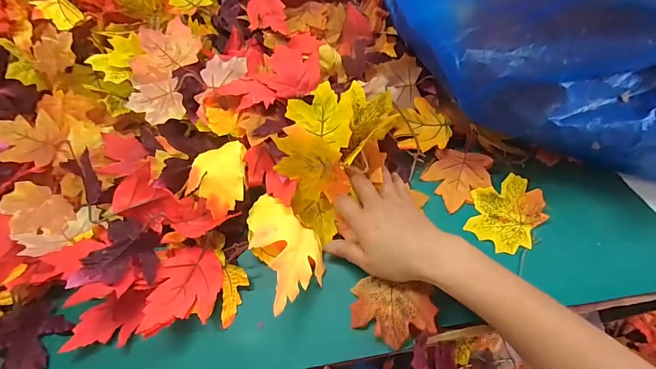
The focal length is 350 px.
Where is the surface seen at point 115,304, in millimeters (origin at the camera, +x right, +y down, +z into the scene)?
(-249, 140, 412)

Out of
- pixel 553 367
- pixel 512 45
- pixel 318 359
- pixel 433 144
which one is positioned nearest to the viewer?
pixel 553 367

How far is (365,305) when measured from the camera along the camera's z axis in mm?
378

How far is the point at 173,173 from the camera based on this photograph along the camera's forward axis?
1.347 feet

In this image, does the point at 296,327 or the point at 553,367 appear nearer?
the point at 553,367

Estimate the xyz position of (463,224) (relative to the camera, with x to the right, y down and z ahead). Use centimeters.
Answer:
(16.4, 4.8, 42.6)

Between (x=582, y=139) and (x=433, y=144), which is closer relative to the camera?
(x=582, y=139)

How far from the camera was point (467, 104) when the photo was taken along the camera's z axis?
38.6 cm

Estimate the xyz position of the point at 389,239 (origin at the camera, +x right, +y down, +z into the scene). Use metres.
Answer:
(0.063, 0.055, 0.356)

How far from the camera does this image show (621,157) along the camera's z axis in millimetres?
398

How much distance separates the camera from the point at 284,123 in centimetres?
44.1

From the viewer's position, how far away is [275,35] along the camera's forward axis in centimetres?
56.5

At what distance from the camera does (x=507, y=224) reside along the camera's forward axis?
1.381 ft

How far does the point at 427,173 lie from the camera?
1.512ft

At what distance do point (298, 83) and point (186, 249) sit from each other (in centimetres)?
25.5

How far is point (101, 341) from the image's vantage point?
38.3 centimetres

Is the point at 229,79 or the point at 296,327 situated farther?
the point at 229,79

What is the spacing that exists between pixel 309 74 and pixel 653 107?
0.38 m

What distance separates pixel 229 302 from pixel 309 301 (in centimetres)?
9.5

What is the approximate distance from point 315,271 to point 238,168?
14.8cm

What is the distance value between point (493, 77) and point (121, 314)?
478mm

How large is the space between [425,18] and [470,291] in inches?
10.53

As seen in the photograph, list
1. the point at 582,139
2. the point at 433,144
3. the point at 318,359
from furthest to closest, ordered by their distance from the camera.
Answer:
1. the point at 433,144
2. the point at 318,359
3. the point at 582,139
